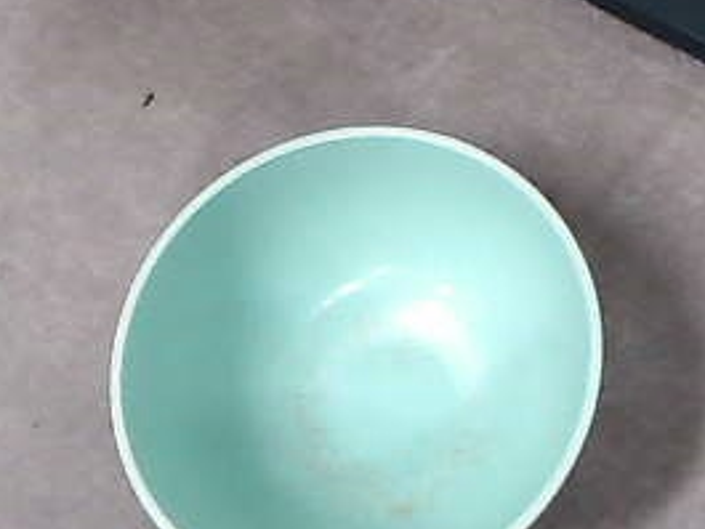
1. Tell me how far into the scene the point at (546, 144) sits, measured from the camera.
The point at (546, 144) sits about 35.3cm away.
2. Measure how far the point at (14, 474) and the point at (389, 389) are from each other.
About 11.8cm, straight-line.
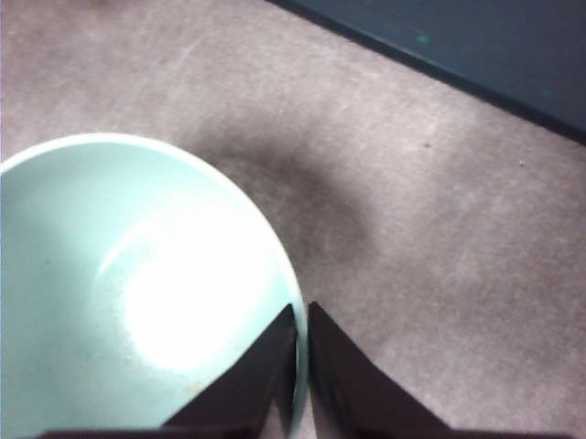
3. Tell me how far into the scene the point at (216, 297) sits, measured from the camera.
The point at (216, 297) sits about 16.3cm away.
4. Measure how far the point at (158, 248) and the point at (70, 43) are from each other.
About 10.8cm, straight-line.
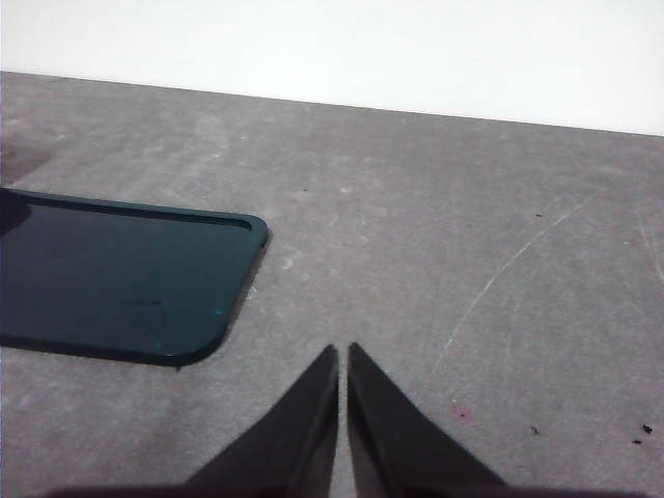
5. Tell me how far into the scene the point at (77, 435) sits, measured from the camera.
The point at (77, 435) sits about 22.5cm away.
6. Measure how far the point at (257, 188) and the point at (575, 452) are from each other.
About 33.9cm, straight-line.
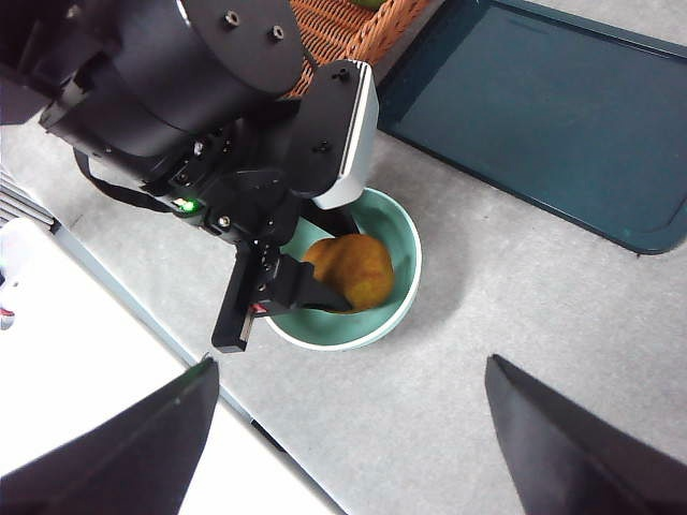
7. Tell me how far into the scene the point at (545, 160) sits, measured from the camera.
The point at (545, 160) sits about 36.6cm away.
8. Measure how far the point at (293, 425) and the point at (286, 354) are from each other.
About 5.2cm, straight-line.
